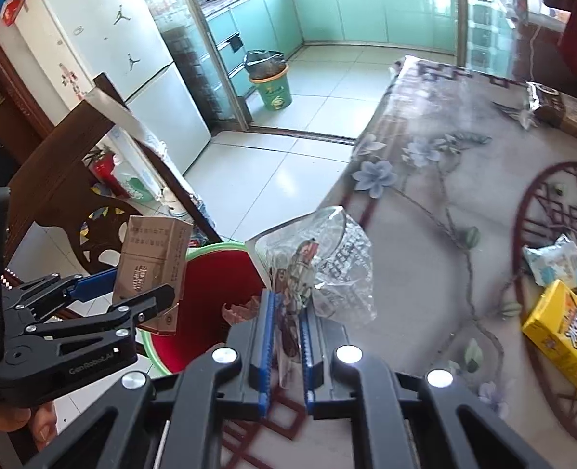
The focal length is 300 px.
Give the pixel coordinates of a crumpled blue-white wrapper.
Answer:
[558,260]

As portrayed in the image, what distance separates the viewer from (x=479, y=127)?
0.379m

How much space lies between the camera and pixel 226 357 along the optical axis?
0.263ft

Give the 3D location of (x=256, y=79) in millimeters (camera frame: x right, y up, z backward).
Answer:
(-202, 970, -1679)

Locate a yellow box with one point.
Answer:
(573, 340)

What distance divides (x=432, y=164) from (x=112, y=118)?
0.539 meters

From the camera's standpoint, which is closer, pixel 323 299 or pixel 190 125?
pixel 323 299

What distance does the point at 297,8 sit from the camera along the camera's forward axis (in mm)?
2132

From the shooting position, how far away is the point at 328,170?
144.5 cm

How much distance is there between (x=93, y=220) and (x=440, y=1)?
2557 millimetres

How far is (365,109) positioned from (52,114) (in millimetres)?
1972

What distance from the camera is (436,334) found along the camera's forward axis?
0.250 metres

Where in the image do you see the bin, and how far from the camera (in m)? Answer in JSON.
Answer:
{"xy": [212, 297], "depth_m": 0.551}

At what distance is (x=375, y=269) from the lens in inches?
12.01

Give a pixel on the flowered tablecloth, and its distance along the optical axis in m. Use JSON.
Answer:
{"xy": [433, 190], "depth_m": 0.340}

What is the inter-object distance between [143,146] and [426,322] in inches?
21.58

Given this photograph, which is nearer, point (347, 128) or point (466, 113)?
point (466, 113)

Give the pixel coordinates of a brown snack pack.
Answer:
[558,111]

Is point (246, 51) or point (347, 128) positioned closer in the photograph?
point (347, 128)

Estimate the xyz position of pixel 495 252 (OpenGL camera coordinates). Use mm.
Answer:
(233, -22, -274)

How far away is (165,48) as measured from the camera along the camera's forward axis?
1289 mm

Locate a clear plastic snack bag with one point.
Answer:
[328,267]

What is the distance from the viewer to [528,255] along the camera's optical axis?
25.1 centimetres
